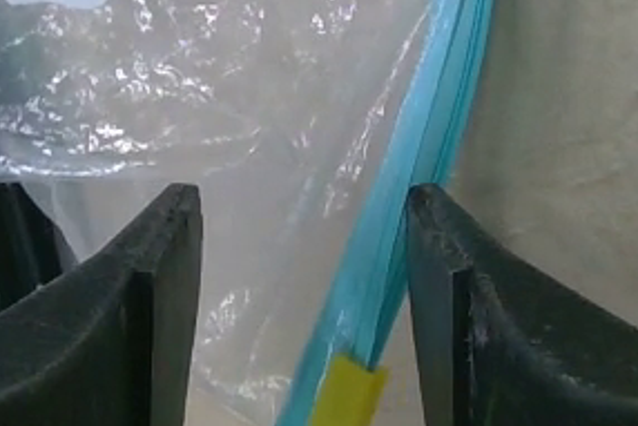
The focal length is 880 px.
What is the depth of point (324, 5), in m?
0.199
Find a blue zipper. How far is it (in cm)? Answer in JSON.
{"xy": [474, 5], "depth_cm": 16.2}
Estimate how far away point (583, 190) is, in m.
0.157
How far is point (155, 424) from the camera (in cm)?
9.8
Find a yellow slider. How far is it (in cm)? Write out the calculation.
Position in the image: (351, 402)
Endpoints: (319, 393), (374, 413)
Size in pixels = √((374 - 319)² + (413 - 393)²) = 59 px
Real size ≈ 1.1 cm
Distance = focal length · real size / size in pixels = 880 · 1.1 / 59 = 16.4 cm
